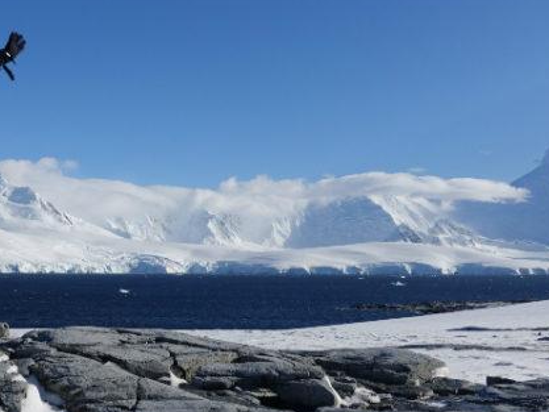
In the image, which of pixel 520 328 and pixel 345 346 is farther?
pixel 520 328

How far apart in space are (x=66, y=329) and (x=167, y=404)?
162 inches

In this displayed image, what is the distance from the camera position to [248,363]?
1260 centimetres

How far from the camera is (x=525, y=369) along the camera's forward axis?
17.8 m

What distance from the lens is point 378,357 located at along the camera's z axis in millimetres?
14609

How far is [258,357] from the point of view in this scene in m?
13.1

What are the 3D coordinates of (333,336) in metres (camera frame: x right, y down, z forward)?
(1.76, 4.11, 24.07)

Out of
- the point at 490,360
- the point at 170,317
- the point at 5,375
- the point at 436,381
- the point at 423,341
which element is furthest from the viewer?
the point at 170,317

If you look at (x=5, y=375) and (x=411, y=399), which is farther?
(x=411, y=399)

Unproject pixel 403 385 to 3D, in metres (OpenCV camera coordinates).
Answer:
(2.22, 3.18, 13.85)

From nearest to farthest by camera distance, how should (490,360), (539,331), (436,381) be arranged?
(436,381), (490,360), (539,331)

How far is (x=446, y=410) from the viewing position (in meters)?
11.9

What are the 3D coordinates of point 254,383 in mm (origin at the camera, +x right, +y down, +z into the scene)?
(-373, 2875, 12109)

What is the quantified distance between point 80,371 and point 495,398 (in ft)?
22.5

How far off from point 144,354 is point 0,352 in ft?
7.70

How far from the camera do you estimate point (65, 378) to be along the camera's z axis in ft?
32.0

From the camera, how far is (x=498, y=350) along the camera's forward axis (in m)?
21.5

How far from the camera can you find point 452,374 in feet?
53.7

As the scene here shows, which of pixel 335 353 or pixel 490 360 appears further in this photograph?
pixel 490 360

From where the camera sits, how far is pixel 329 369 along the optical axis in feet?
46.7

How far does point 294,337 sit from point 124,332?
9.84m

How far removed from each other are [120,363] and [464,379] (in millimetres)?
7196

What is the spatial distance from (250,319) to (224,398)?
6886 cm
